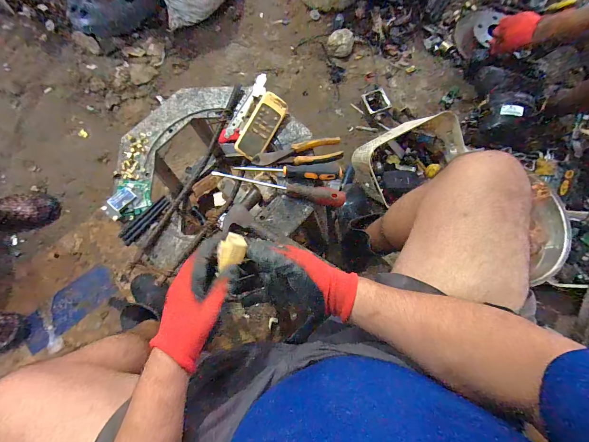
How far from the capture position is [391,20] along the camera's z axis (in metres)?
1.01

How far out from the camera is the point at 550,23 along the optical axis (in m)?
0.71

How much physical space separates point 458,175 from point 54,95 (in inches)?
53.45

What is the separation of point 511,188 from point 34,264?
1.18 metres

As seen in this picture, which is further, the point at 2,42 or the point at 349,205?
the point at 2,42

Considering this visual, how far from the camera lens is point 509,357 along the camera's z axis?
26.6 cm

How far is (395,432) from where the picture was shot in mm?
309

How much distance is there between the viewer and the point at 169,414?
0.30 metres

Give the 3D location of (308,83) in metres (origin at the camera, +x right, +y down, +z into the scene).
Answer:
(0.049, -0.489, 0.981)

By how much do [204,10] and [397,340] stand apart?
1289mm

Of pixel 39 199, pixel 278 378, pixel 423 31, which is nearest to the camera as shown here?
pixel 278 378

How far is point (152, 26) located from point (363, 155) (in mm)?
1005

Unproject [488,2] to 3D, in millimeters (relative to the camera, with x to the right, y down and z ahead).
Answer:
(695, -784, 993)

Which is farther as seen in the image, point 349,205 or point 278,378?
point 349,205

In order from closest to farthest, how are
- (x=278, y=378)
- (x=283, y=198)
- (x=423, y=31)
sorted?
1. (x=278, y=378)
2. (x=283, y=198)
3. (x=423, y=31)

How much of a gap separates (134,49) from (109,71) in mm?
128

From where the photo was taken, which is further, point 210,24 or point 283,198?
point 210,24

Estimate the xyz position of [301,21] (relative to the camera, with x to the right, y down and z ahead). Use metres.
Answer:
(0.027, -0.748, 1.039)

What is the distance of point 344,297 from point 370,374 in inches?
3.91

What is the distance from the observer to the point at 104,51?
42.83 inches

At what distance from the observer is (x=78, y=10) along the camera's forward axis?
1.07 m

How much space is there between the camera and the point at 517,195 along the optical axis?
0.36m

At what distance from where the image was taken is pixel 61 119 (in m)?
0.98
